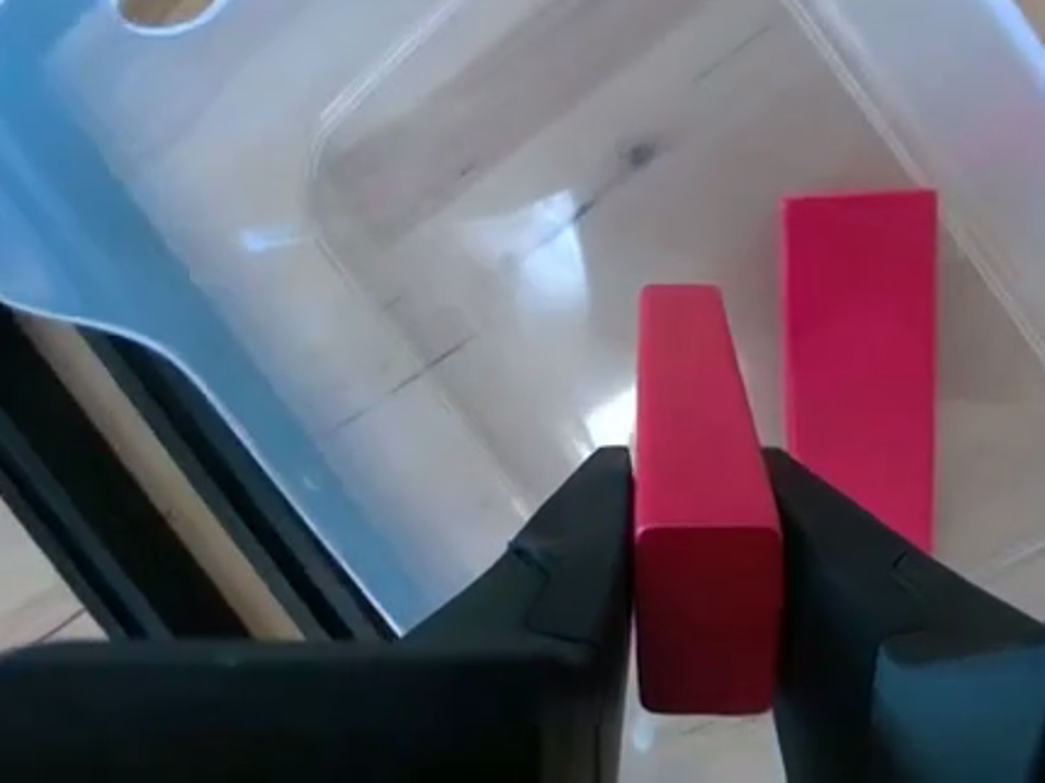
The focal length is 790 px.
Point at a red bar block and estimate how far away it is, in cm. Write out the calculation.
Position in the image: (708, 531)
Edges: (637, 499), (774, 499)
Size in the image = 774 − 637 = 137 px
Physical size ≈ 1.5 cm
Distance from the camera = focal length × physical size / size in the image = 790 × 1.5 / 137 = 8.6 cm
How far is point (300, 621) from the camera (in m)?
0.199
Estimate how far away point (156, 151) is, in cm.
19.9
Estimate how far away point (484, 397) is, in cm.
19.6
